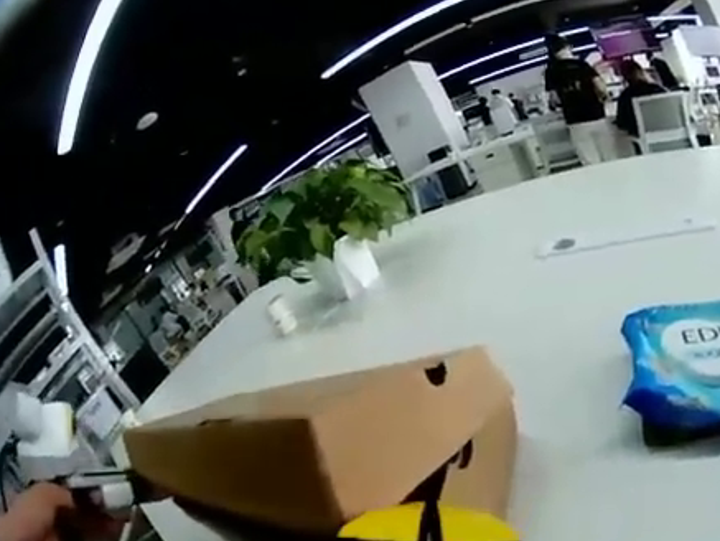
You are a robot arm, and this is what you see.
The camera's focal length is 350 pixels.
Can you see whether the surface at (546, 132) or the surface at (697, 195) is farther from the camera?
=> surface at (546, 132)
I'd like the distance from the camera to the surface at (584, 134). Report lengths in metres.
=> 2.15
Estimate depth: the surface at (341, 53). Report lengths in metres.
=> 3.86
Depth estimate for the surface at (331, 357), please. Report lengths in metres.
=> 0.55
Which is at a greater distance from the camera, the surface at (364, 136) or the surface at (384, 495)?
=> surface at (364, 136)
